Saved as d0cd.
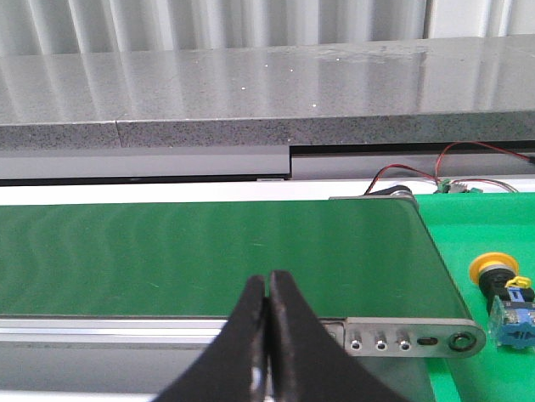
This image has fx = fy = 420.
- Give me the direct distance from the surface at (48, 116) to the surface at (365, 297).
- approx. 51.8 centimetres
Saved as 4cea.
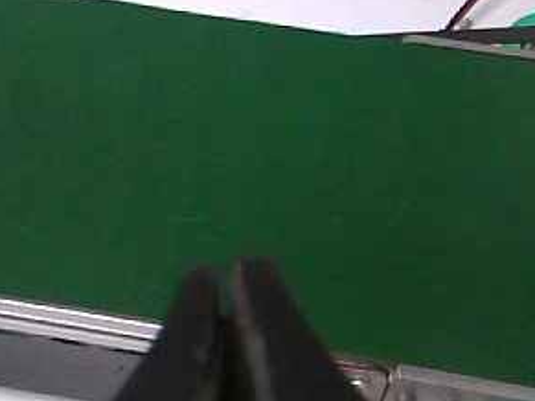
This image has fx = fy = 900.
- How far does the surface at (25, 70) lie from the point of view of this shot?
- approx. 36.0 centimetres
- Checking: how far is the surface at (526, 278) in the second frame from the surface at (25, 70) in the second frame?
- approx. 20.6 centimetres
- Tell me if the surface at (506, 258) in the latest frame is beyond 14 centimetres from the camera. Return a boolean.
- true
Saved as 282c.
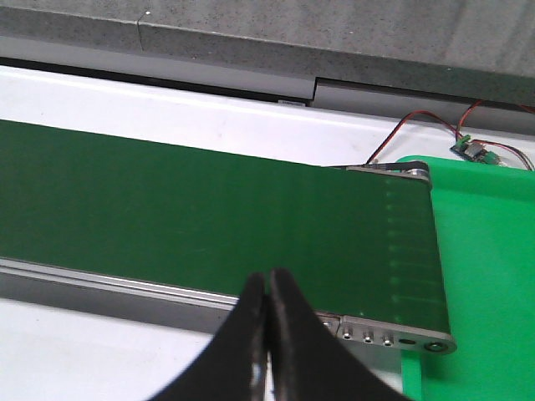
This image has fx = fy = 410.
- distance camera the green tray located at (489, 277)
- approx. 39.7 centimetres
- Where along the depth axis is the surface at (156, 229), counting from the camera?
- approx. 33.5 centimetres
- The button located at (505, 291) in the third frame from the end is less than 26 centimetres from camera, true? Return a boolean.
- false
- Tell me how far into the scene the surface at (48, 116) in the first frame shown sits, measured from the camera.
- approx. 58.7 centimetres
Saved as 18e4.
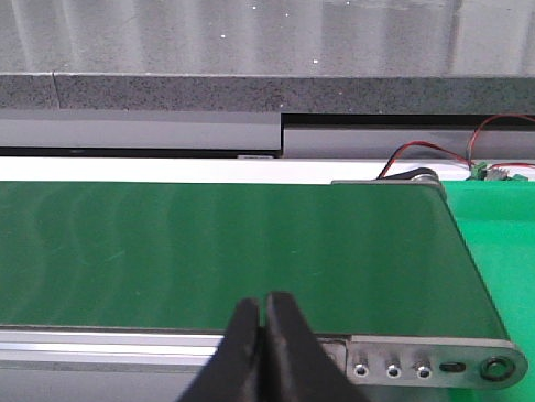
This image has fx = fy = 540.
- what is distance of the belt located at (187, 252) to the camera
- approx. 31.8 centimetres
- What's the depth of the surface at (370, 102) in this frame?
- approx. 53.3 centimetres
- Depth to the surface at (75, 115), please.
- approx. 57.8 centimetres
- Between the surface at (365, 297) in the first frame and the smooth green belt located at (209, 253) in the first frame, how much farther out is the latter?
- approx. 5.1 centimetres
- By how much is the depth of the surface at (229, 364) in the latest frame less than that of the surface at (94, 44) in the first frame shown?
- 92.8 centimetres
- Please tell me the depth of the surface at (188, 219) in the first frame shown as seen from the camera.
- approx. 37.2 centimetres
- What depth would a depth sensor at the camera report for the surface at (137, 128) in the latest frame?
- approx. 58.4 centimetres
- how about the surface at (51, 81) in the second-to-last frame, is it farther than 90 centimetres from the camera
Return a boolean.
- false
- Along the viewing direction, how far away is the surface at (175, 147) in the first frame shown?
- approx. 56.5 centimetres
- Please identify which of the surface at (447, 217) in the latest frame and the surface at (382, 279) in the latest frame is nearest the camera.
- the surface at (382, 279) in the latest frame
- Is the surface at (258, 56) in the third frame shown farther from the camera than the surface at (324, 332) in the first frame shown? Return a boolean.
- true
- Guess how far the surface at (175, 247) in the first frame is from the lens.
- approx. 33.6 centimetres
